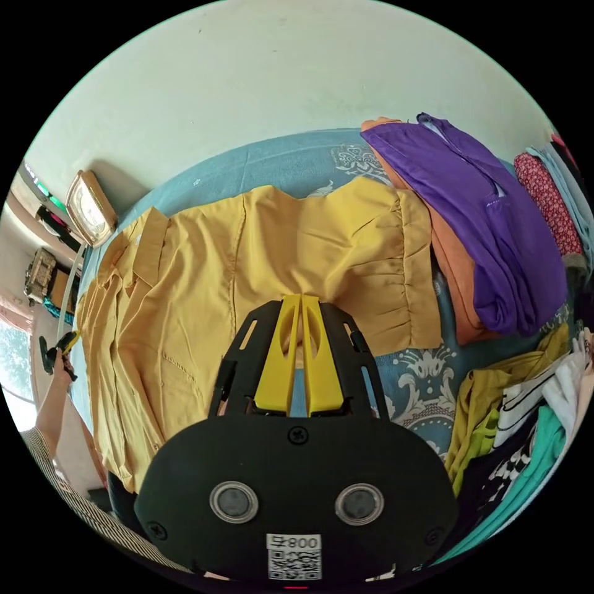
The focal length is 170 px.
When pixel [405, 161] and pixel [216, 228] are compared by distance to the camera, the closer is pixel [405, 161].
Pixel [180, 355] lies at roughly 9 in from the camera.
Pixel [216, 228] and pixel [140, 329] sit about 9 in from each other.
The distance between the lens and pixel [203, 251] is 10 in.
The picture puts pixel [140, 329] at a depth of 10 in.
